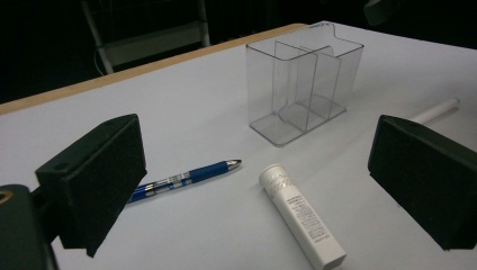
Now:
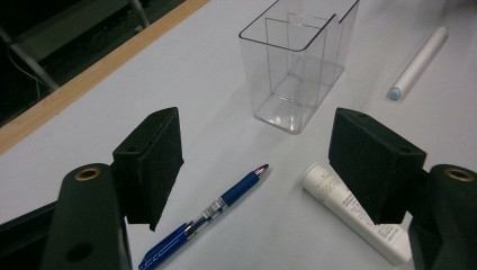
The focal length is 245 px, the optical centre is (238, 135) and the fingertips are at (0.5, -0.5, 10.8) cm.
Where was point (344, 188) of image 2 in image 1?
[296, 189]
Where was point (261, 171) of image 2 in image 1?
[233, 163]
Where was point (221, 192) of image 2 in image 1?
[191, 168]
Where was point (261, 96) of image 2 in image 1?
[262, 112]
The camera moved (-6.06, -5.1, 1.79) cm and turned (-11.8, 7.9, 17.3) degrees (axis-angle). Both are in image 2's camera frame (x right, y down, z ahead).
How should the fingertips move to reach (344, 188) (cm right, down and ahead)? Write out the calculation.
In image 1: (296, 189)
Lens distortion: small
Without the rotation = (296, 189) rotated by (11.8, -7.9, -17.3) degrees = (266, 124)
Disparity in x = 266 - 344 = -78 px
Pixels from centre = 266 - 238 = 28 px
Depth = (focal length * move right - pixels from centre * move ahead) / disparity = (245 * (-6.06) - 28 * 1.79) / (-78) = (-1484.7 - 50.12) / (-78) = -1534.82 / (-78) = 19.7 cm
Right of the camera = (x - centre x) * depth / focal length = (344 - 238) * 19.7 / 245 = 8.5 cm
Down from the camera = (y - centre y) * depth / focal length = (188 - 135) * 19.7 / 245 = 4.3 cm
From the fingertips = (right, down, depth) - fingertips = (8.5, 4.3, 19.7) - (0.5, -0.5, 10.8) = (8.0, 4.8, 8.9) cm
Is that point where the fingertips would close? no
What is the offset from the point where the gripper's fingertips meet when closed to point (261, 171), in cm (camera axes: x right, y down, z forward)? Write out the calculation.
In image 1: (233, 163)
Lens distortion: small
Without the rotation = (233, 163) rotated by (11.8, -7.9, -17.3) degrees = (200, 118)
Disparity in x = 200 - 261 = -61 px
Pixels from centre = 200 - 238 = -38 px
Depth = (focal length * move right - pixels from centre * move ahead) / disparity = (245 * (-6.06) - (-38) * 1.79) / (-61) = (-1484.7 - (-68.02)) / (-61) = -1416.68 / (-61) = 23.2 cm
Right of the camera = (x - centre x) * depth / focal length = (261 - 238) * 23.2 / 245 = 2.2 cm
Down from the camera = (y - centre y) * depth / focal length = (171 - 135) * 23.2 / 245 = 3.4 cm
From the fingertips = (right, down, depth) - fingertips = (2.2, 3.4, 23.2) - (0.5, -0.5, 10.8) = (1.7, 3.9, 12.4) cm
Is that point where the fingertips would close? no
